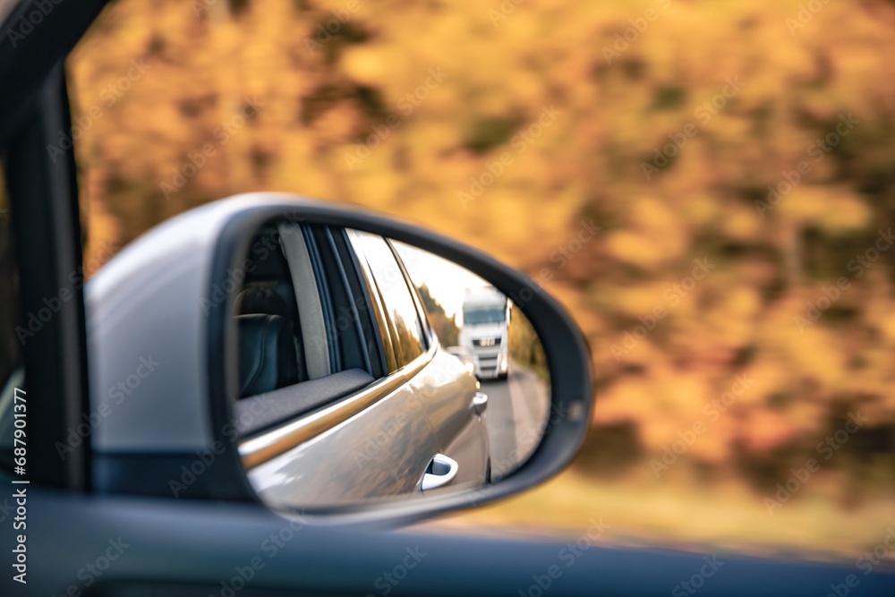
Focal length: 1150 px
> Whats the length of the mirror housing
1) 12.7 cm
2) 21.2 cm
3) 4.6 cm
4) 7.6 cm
2
